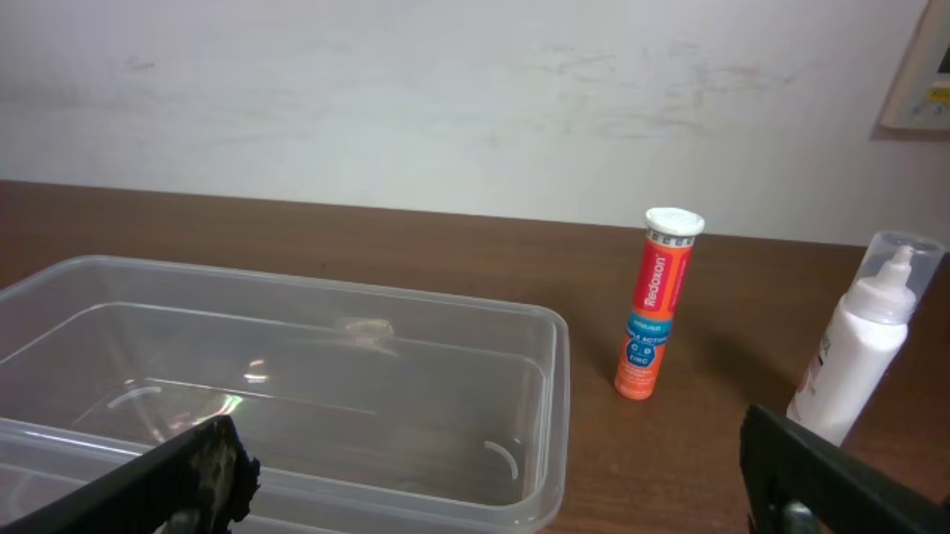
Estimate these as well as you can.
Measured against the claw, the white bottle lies right.
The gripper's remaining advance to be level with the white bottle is 5.9 inches.
